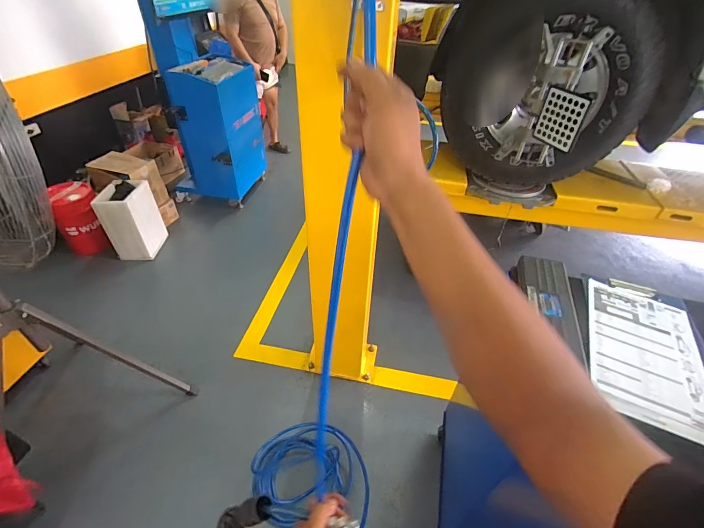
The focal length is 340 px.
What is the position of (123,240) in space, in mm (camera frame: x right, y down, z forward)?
(-1427, -144, 2156)

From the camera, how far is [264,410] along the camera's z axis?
1695 millimetres

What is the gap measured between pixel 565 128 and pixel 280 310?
5.226 feet

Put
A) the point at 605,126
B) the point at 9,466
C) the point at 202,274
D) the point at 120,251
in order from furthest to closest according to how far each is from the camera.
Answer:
the point at 202,274 > the point at 120,251 > the point at 605,126 > the point at 9,466

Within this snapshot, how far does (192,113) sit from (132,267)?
42.68 inches

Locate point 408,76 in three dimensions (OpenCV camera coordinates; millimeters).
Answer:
(244, -813, 1492)

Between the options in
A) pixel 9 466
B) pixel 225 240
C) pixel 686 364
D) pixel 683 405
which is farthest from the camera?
pixel 225 240

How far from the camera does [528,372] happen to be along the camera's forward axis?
0.928 ft

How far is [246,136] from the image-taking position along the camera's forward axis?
8.775ft

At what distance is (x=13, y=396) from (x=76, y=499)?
1.982ft

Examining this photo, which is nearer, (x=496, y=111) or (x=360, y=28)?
(x=360, y=28)

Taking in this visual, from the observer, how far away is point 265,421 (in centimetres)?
167.7

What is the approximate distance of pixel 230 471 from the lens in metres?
1.576

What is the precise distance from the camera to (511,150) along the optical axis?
56.64 inches

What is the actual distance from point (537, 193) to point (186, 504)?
2.037m

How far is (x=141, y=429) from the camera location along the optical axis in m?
1.531

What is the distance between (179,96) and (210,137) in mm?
295

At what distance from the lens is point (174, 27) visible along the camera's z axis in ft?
6.916

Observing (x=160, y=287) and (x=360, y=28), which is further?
(x=160, y=287)

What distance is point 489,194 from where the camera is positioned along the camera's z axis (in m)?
1.568

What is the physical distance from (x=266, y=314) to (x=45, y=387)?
104.4 centimetres

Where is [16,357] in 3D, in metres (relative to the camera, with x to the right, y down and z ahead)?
(-1.572, 0.440, 1.618)

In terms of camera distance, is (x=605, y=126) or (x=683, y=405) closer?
(x=683, y=405)
